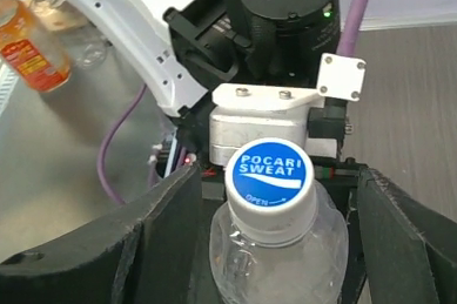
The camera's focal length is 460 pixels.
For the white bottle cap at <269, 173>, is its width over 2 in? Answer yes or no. no
